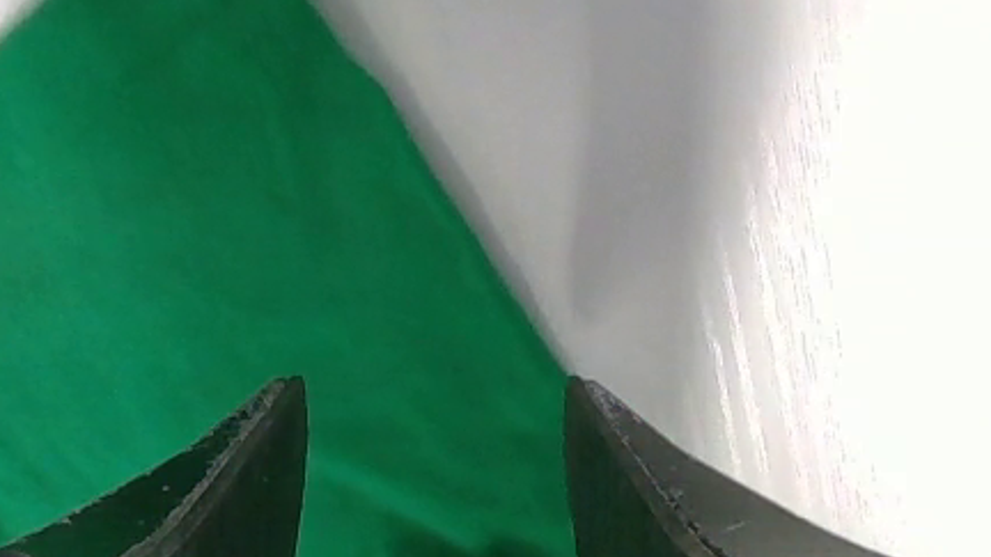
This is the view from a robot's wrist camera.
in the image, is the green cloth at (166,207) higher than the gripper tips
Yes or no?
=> Yes
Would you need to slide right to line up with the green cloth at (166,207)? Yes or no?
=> No
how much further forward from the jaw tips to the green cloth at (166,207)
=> 43 millimetres
